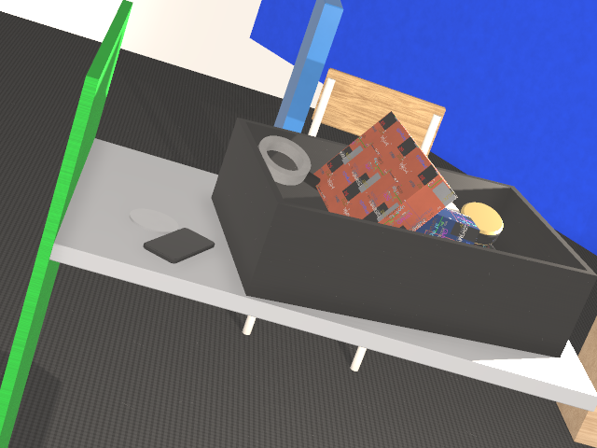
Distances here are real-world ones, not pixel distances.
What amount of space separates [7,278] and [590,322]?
2.556 meters

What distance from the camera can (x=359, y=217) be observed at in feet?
6.753

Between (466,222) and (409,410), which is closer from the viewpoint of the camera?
(466,222)

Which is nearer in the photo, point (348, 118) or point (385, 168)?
point (385, 168)

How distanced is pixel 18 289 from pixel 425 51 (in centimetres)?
365.6

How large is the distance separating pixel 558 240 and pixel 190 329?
6.171 ft

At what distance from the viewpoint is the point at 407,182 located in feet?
6.691

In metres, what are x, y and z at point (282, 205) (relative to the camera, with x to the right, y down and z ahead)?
(-0.026, -0.029, 1.909)

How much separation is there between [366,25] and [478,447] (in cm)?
385.7

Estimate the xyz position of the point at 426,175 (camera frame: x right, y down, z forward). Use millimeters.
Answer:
(215, -81, 2014)

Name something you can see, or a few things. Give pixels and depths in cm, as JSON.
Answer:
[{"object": "box", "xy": [384, 179], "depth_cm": 209.3}, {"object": "can", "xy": [484, 221], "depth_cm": 222.4}]

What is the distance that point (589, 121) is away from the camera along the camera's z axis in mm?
6047

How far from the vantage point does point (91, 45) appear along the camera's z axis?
21.405 feet

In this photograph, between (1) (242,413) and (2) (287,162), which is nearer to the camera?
(2) (287,162)

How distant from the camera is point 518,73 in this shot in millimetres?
6355

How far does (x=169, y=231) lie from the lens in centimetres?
209.4

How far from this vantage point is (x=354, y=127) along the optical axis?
4109 mm

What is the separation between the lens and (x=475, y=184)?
2412 mm
